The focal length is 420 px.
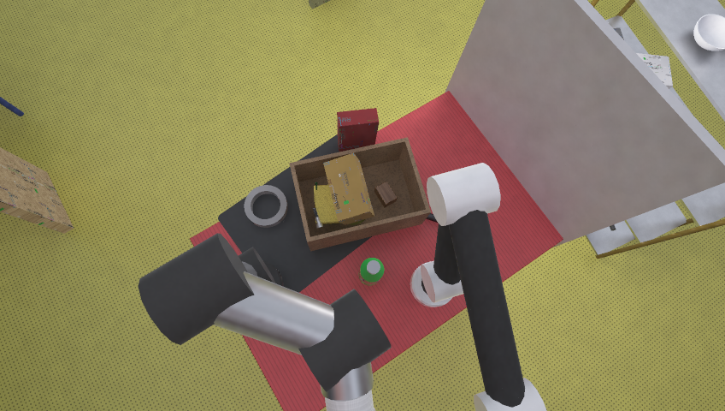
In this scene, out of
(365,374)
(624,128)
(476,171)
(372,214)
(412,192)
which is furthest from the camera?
(412,192)

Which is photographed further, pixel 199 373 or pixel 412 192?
pixel 199 373

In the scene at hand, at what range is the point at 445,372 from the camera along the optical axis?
1893 millimetres

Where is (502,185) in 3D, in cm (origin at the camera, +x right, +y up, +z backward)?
(38.5, 5.5, -114.8)

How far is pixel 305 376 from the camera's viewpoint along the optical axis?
987 mm

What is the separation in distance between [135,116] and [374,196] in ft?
5.479

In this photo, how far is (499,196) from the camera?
0.655m

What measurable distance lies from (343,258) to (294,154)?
3.921 ft

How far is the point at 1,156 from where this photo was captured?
1745 millimetres

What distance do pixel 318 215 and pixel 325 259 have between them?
12.2cm

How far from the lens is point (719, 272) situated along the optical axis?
6.851 feet

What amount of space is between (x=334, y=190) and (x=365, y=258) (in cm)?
21.1

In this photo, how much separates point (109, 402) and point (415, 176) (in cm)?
171.4

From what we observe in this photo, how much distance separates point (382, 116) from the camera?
7.350 feet

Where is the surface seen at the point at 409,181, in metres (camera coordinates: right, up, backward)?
(0.124, 0.061, -1.085)

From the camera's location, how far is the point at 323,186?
103.7 centimetres

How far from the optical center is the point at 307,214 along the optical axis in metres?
1.094

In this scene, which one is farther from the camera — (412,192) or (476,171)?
(412,192)

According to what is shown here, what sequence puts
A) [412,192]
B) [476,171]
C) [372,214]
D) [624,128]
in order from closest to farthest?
1. [476,171]
2. [624,128]
3. [372,214]
4. [412,192]

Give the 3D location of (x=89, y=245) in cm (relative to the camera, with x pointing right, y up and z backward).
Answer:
(-129.5, -18.9, -197.5)

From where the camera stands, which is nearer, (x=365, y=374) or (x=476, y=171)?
(x=365, y=374)

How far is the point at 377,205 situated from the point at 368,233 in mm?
102

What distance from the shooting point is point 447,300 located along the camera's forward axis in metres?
1.019
